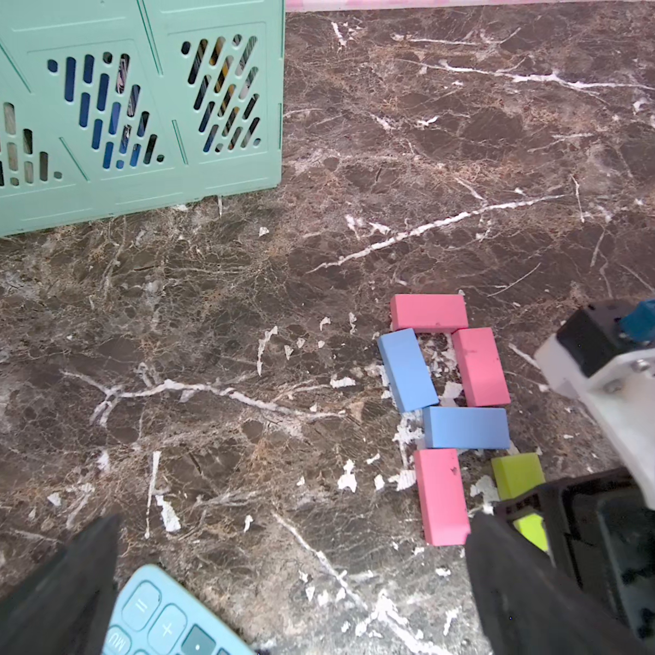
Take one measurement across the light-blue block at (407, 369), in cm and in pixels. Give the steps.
Physical size ≈ 3.3 cm
Edge pixels: (387, 376), (426, 364)
Apparent size = sqrt((426 - 387)^2 + (376 - 364)^2) = 41 px
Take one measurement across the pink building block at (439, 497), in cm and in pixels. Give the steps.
Physical size ≈ 3.2 cm
Edge pixels: (420, 500), (463, 494)
Apparent size = sqrt((463 - 420)^2 + (500 - 494)^2) = 43 px
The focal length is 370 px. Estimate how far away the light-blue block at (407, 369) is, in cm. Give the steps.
Distance = focal length * physical size / apparent size = 370 * 3.3 / 41 = 29.8 cm
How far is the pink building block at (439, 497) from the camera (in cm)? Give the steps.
Distance = focal length * physical size / apparent size = 370 * 3.2 / 43 = 27.5 cm
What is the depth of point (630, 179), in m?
0.382
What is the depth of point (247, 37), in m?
0.231
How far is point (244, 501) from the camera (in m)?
0.272
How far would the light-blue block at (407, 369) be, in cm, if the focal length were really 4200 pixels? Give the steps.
Distance = focal length * physical size / apparent size = 4200 * 3.3 / 41 = 338.0 cm
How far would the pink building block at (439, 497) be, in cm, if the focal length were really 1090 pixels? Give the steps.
Distance = focal length * physical size / apparent size = 1090 * 3.2 / 43 = 81.1 cm
